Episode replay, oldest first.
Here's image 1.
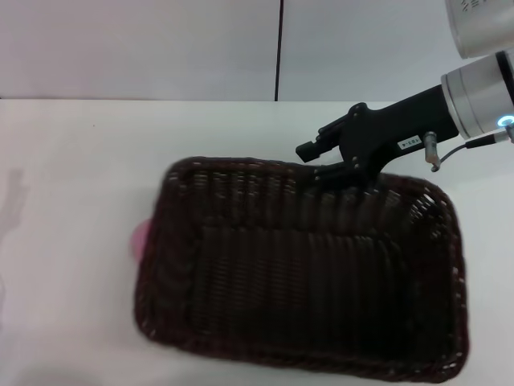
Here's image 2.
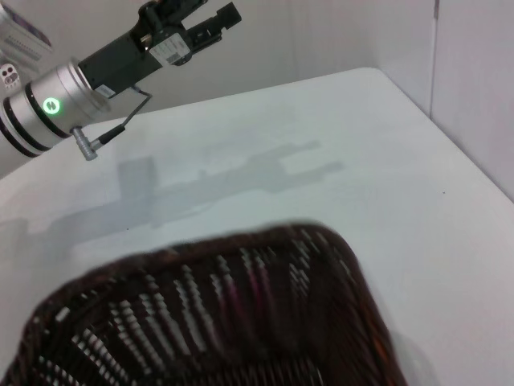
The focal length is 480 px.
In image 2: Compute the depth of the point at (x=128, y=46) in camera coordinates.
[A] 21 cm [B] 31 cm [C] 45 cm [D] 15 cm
C
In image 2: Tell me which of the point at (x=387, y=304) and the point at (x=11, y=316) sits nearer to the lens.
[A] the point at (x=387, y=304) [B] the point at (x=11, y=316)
A
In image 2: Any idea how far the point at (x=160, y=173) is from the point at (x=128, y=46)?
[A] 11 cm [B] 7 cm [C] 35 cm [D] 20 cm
D
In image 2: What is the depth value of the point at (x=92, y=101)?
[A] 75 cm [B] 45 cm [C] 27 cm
B
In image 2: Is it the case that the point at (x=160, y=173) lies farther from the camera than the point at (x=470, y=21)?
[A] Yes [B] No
A
